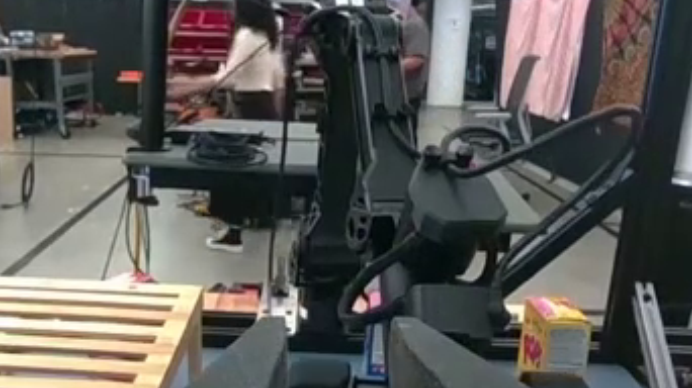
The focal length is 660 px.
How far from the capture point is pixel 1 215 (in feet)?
12.351

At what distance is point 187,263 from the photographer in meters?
3.027

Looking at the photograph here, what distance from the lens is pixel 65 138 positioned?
5.556 m

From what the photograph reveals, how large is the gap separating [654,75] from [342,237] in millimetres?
376

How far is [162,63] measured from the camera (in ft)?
4.011

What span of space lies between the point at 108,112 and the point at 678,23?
5.489 m

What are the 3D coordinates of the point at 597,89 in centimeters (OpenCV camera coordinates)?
(166.0, -68.7, 458.8)

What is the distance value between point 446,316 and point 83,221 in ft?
12.162

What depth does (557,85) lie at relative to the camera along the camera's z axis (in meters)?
4.939

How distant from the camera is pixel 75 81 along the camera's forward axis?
17.763 feet

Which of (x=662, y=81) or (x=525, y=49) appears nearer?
(x=662, y=81)

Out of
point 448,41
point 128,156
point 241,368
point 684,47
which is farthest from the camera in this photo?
point 448,41

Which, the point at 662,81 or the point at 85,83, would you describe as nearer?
the point at 662,81

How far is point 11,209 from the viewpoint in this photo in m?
3.856

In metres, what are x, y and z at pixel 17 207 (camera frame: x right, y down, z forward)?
(-2.060, 0.080, 3.904)

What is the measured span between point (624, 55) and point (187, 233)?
115.26 inches

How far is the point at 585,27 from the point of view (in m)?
4.747

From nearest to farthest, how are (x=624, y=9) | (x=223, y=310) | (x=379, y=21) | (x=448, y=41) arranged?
(x=379, y=21), (x=223, y=310), (x=624, y=9), (x=448, y=41)

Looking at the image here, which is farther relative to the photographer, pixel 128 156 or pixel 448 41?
pixel 448 41

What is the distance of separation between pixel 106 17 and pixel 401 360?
19.060 feet

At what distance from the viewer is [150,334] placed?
439 mm

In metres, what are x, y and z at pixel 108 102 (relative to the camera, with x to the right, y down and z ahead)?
(-2.080, -0.800, 5.571)
